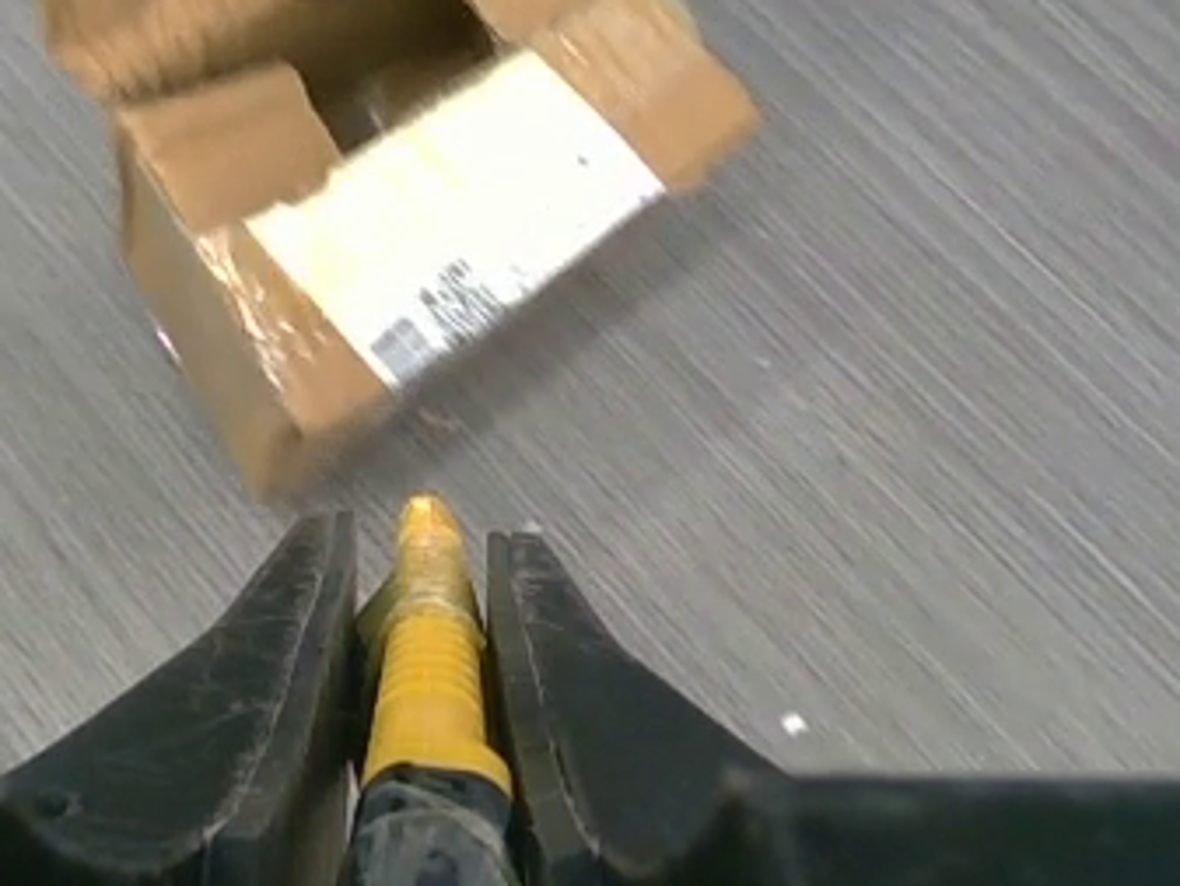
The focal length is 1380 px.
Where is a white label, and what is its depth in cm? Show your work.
Pixel: (474, 204)
Opposite edges: (395, 131), (526, 299)
Span in the image = sqrt((526 - 395)^2 + (299 - 131)^2) = 213 px
True span: about 4.2 cm
Depth = focal length * true span / span in the image = 1380 * 4.2 / 213 = 27.2 cm
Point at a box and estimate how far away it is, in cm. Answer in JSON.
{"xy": [372, 162], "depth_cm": 26.6}
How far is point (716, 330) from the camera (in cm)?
37.1
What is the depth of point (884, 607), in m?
0.346
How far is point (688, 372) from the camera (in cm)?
36.7
